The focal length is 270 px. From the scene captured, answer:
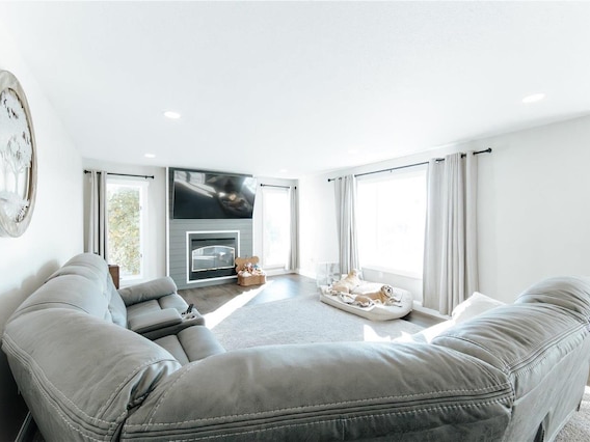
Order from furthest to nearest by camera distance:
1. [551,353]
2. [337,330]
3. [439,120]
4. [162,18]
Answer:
[337,330]
[439,120]
[162,18]
[551,353]

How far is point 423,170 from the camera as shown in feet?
13.7

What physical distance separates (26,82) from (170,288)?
217cm

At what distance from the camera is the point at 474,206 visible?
3.48 meters

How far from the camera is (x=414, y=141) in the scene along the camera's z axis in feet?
11.7

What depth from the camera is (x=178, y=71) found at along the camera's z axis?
6.03 ft

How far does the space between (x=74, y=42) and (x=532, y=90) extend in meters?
3.12

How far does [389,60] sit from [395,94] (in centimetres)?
54

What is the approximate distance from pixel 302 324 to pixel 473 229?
251 centimetres

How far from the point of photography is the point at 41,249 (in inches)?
81.1

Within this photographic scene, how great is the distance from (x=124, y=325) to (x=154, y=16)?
2.05m

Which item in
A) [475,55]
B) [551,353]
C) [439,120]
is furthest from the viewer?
[439,120]

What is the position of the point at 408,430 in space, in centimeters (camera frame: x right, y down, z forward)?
(23, 43, 56)

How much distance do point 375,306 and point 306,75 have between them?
10.3 feet

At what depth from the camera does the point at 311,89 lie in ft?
6.88

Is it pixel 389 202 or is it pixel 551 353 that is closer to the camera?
pixel 551 353

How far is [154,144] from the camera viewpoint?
12.1 ft

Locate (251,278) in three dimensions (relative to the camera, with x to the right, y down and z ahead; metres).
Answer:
(-0.90, 1.21, 5.79)

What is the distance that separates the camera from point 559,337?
93cm

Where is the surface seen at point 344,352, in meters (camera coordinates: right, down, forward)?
(0.12, 0.31, 0.64)

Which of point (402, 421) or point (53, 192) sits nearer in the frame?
point (402, 421)

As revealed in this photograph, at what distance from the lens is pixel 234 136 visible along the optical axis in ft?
10.9
